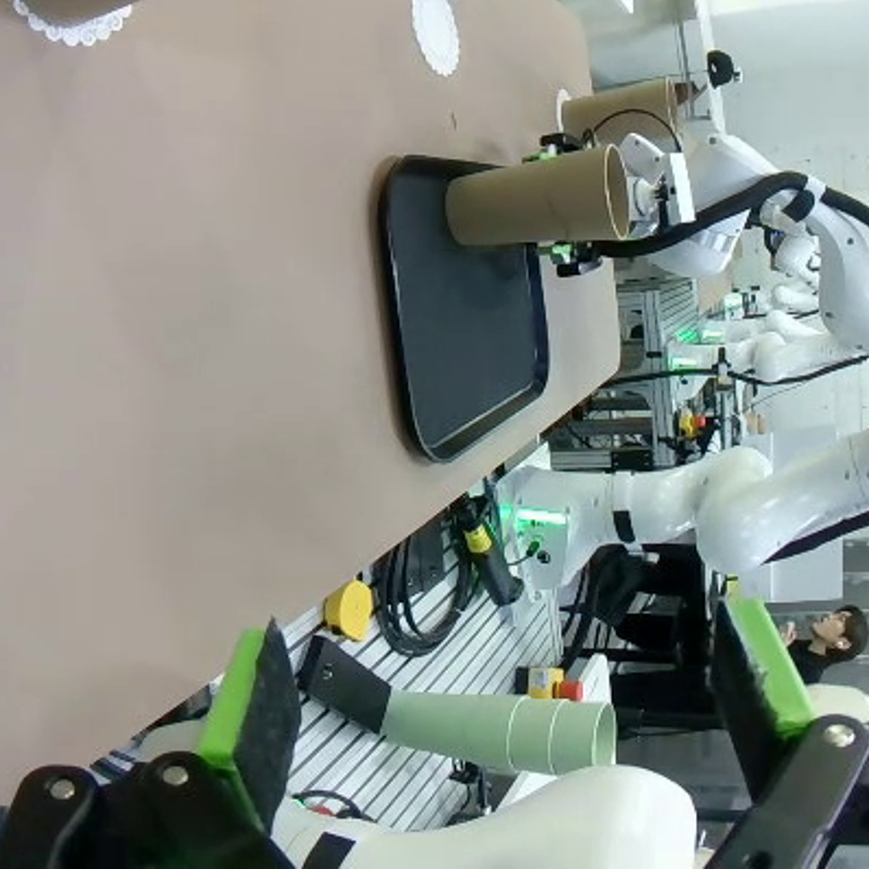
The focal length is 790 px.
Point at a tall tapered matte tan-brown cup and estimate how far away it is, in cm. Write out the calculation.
Position in the image: (568, 197)
Edge pixels: (535, 163), (539, 242)
Size in the image = √((539 − 535)² + (242 − 163)²) = 79 px
Physical size ≈ 7.1 cm
Distance = focal length × physical size / size in the image = 790 × 7.1 / 79 = 71.0 cm
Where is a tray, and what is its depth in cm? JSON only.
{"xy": [466, 313], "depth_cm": 75.5}
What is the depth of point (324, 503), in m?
0.530
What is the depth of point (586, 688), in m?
1.304
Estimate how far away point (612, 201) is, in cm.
69.9
